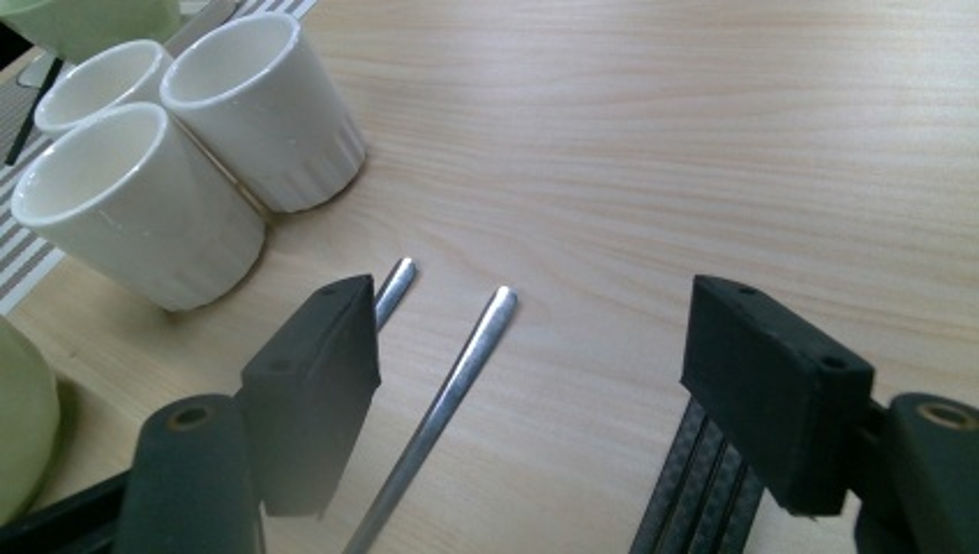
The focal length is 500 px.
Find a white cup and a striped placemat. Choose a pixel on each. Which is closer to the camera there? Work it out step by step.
White cup: pixel (250, 91), depth ≈ 18.6 cm
Striped placemat: pixel (28, 257), depth ≈ 28.4 cm
Comparison: 18.6 < 28.4
Closer: white cup
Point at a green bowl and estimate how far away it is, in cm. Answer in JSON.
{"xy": [72, 28], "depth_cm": 33.8}
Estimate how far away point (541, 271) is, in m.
0.188
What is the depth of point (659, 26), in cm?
25.1
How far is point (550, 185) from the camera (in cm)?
21.1
